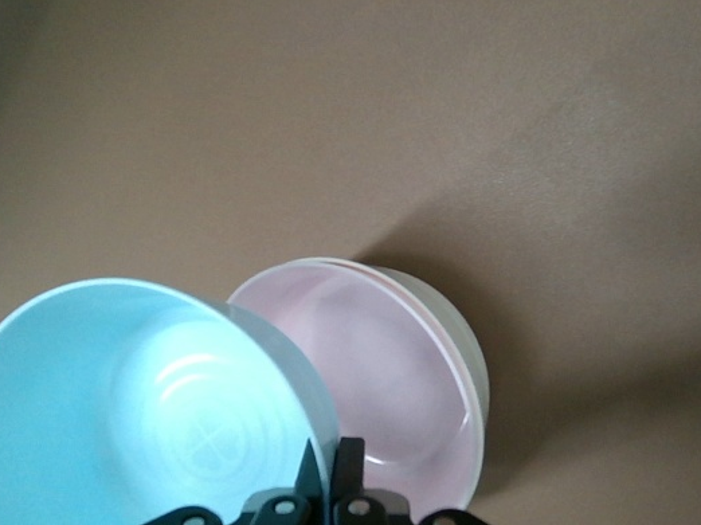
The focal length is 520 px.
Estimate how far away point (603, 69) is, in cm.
18.0
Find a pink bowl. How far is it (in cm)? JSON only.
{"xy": [396, 359], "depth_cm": 22.9}
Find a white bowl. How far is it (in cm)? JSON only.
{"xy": [457, 332], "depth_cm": 20.0}
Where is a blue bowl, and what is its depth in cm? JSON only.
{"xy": [128, 426], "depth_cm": 18.1}
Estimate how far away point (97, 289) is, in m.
0.144
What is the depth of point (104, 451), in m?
0.179
